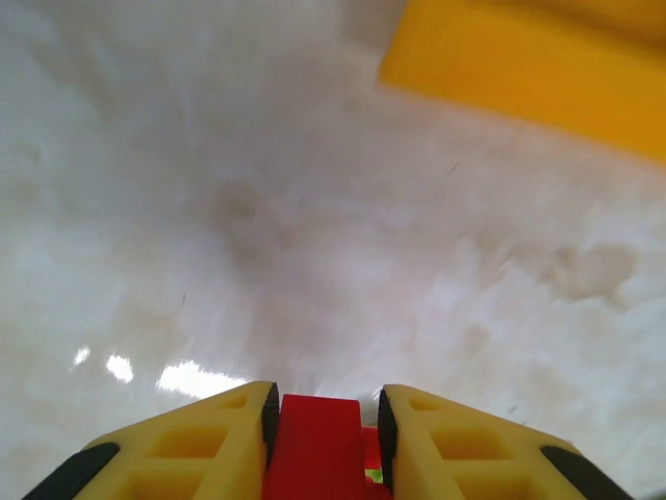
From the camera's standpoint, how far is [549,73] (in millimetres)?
109

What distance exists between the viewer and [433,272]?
0.159 m

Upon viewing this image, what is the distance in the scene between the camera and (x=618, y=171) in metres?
0.164

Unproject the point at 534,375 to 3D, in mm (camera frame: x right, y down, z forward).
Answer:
(89, 52, 174)

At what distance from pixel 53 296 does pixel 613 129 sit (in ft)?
0.618

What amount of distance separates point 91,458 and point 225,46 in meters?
0.123

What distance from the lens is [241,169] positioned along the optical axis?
141 mm

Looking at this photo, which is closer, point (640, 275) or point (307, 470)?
point (307, 470)

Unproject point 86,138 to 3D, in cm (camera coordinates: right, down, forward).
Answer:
(-7.8, -3.8, 13.2)

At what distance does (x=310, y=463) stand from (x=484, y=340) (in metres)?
0.115

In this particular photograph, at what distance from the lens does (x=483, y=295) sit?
0.538ft

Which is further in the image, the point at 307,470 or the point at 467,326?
the point at 467,326

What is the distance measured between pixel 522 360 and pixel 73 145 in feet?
0.618

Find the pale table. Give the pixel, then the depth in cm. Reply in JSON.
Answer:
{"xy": [260, 208], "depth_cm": 14.4}

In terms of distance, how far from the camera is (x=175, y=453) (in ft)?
0.231

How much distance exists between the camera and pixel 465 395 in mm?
171

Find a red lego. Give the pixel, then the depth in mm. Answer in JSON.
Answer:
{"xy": [312, 453], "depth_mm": 76}

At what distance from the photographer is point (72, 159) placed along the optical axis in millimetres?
132

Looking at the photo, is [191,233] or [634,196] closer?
[191,233]
